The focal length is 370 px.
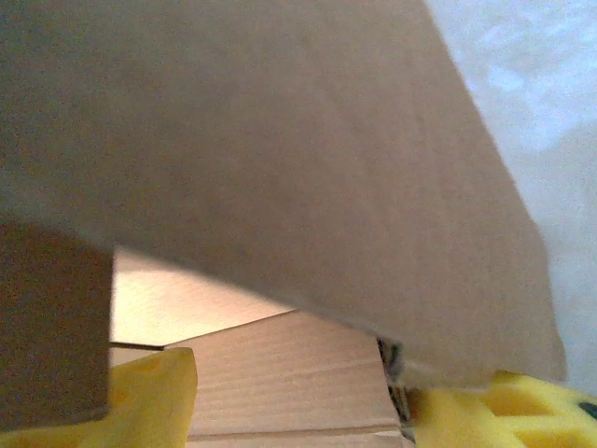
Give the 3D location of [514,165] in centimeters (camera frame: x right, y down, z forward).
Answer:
(7.4, -2.1, 12.6)

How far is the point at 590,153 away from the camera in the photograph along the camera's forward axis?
0.11 metres

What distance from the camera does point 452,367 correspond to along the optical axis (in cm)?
6.5

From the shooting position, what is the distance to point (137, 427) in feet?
0.20

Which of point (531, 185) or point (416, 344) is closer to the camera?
point (416, 344)

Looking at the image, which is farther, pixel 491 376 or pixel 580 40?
pixel 580 40

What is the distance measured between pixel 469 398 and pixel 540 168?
88 mm

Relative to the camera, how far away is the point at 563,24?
5.12 inches

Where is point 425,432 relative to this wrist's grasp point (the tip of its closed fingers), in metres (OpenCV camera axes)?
(0.027, 0.010, -0.013)

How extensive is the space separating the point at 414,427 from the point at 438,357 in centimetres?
3.6

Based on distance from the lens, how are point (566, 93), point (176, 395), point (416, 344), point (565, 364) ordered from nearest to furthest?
1. point (416, 344)
2. point (176, 395)
3. point (565, 364)
4. point (566, 93)

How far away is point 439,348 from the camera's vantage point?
6.2 cm

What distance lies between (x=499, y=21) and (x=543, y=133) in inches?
2.25

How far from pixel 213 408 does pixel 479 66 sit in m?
0.19

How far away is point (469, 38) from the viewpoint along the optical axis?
0.15m

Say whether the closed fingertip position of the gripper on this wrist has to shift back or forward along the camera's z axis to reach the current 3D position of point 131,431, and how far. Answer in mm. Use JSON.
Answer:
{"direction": "back", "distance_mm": 34}

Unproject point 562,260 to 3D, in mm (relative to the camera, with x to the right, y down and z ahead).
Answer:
(79, 10, 108)

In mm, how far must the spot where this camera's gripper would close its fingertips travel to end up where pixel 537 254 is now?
76

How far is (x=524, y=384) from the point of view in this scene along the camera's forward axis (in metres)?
0.07

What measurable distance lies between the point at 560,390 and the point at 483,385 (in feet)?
0.04

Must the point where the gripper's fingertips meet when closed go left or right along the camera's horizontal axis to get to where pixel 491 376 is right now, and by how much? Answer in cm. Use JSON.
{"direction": "right", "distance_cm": 3.8}

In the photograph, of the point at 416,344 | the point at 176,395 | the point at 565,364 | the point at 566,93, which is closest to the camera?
the point at 416,344

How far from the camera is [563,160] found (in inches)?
4.58

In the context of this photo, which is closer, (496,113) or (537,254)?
(537,254)

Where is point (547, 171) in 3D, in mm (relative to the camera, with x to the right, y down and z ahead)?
(81, -19, 119)

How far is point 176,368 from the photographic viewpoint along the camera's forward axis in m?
0.08
